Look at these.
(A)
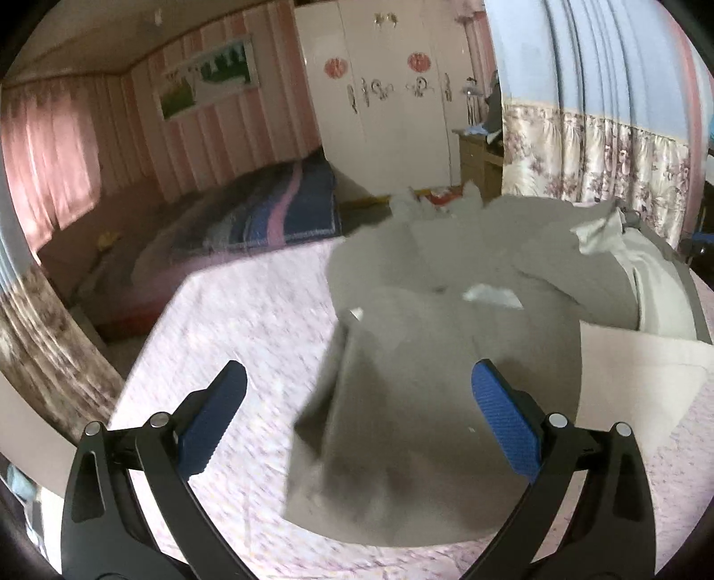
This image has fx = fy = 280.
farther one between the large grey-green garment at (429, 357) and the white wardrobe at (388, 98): The white wardrobe
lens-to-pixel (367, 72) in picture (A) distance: 6 ft
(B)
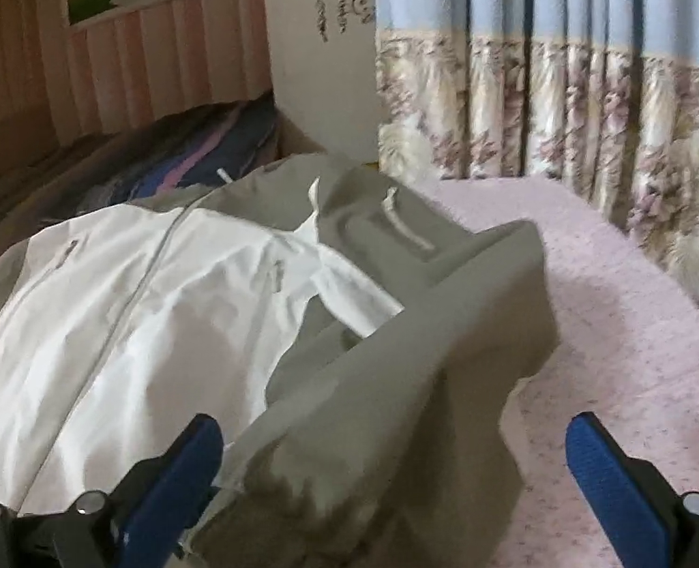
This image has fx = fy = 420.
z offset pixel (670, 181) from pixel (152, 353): 1 ft
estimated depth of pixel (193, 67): 9 ft
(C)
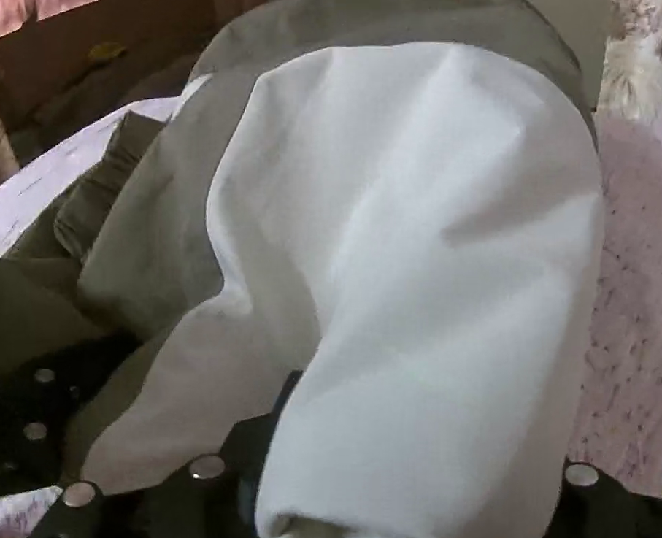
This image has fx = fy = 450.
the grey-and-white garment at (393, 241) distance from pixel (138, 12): 11 ft
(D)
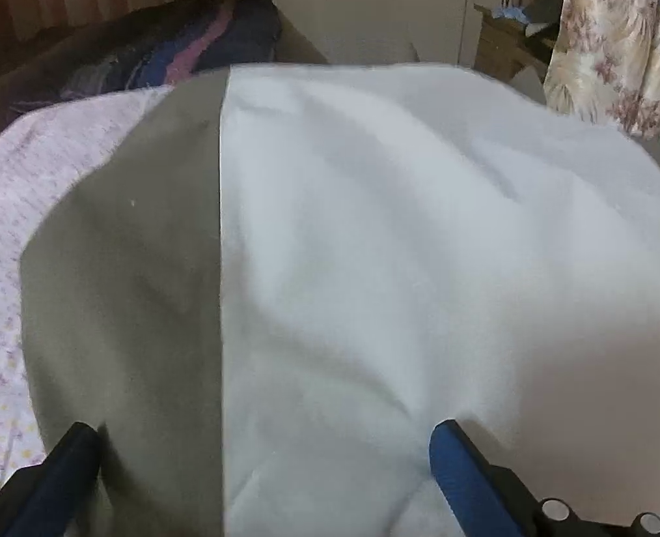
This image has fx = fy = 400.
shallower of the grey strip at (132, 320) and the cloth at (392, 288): The grey strip
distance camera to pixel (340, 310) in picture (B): 1 ft
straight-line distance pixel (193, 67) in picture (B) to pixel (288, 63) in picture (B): 3 ft
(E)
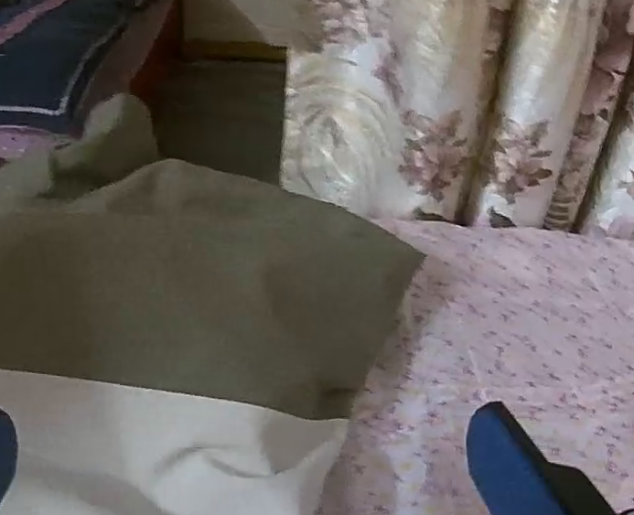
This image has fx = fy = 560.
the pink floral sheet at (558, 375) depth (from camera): 1 ft
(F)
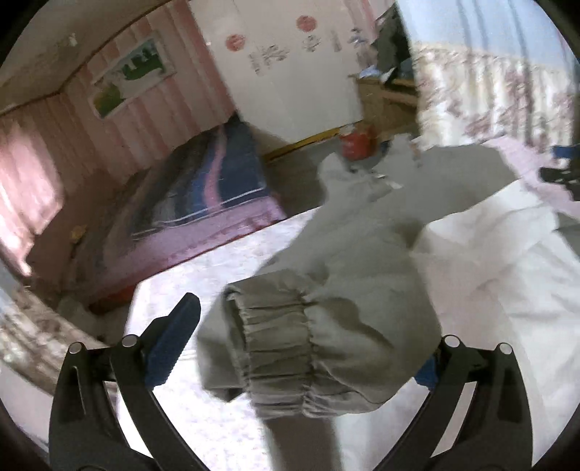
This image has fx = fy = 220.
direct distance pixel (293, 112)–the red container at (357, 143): 3 ft
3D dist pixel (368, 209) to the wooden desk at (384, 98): 5 ft
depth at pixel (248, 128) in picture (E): 6 ft
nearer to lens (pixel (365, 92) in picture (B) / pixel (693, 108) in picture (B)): Pixel (693, 108) in picture (B)
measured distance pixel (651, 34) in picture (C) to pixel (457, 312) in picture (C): 2 ft
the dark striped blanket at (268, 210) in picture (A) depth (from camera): 4 ft
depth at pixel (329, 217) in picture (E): 1 ft
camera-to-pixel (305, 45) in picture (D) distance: 7 ft
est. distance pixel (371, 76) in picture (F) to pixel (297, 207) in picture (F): 4 ft
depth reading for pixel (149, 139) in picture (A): 7 ft
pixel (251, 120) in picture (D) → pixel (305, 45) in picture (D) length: 8 ft
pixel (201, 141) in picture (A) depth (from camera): 8 ft
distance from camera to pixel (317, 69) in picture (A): 6 ft
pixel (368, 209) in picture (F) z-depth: 1 ft
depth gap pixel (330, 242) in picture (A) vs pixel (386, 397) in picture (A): 1 ft
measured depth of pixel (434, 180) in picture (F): 1 ft
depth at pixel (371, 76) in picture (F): 4 ft
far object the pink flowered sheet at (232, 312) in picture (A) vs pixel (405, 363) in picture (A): The pink flowered sheet at (232, 312) in picture (A)
